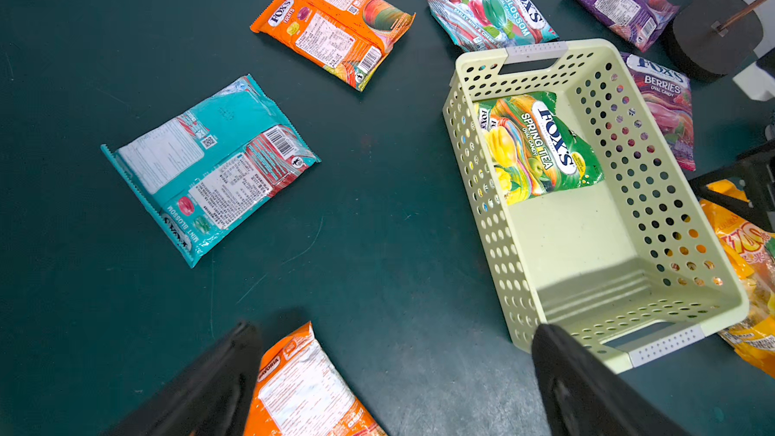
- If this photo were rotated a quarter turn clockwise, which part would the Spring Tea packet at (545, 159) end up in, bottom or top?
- Bottom.
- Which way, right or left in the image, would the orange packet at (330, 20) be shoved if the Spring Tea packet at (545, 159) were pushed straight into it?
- Left.
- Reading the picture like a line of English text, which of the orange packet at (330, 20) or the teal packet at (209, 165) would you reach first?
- The teal packet.
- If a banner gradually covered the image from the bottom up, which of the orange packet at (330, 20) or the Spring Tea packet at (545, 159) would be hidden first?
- The Spring Tea packet.
